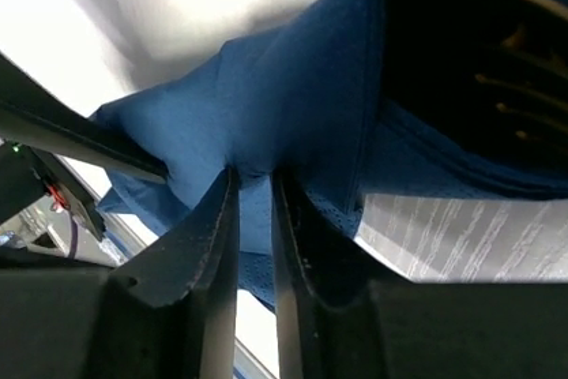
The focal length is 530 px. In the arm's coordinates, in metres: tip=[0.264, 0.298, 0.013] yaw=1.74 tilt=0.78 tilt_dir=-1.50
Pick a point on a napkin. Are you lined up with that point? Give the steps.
Napkin: at (274, 112)
Going straight down, the gripper lands at: (256, 180)
Error right in the image ≈ 0.006 m
Error up in the image ≈ 0.031 m
Image right, in the arm's axes = (cos(yaw), sin(yaw)) = (cos(1.74), sin(1.74)) = (-0.168, 0.986)
Image up, in the arm's axes = (-sin(yaw), cos(yaw)) = (-0.986, -0.168)
Move = error right * image right + error up * image up = 0.006 * (-0.168, 0.986) + 0.031 * (-0.986, -0.168) = (-0.032, 0.001) m
Goal = tip + move = (0.264, 0.298) + (-0.032, 0.001) = (0.232, 0.299) m
Distance to move = sqrt((-0.032)^2 + 0.001^2) = 0.032 m
Lined up (within 0.02 m)? 0.032 >= 0.02, so no
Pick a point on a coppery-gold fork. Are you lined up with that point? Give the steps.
Coppery-gold fork: at (567, 131)
Going straight down, the gripper lands at: (256, 180)
Error right in the image ≈ 0.060 m
Error up in the image ≈ 0.061 m
Image right, in the arm's axes = (cos(yaw), sin(yaw)) = (cos(1.74), sin(1.74)) = (-0.168, 0.986)
Image up, in the arm's axes = (-sin(yaw), cos(yaw)) = (-0.986, -0.168)
Move = error right * image right + error up * image up = 0.060 * (-0.168, 0.986) + 0.061 * (-0.986, -0.168) = (-0.070, 0.049) m
Goal = tip + move = (0.264, 0.298) + (-0.070, 0.049) = (0.194, 0.347) m
Distance to move = sqrt((-0.070)^2 + 0.049^2) = 0.085 m
Lined up (within 0.02 m)? 0.085 >= 0.02, so no
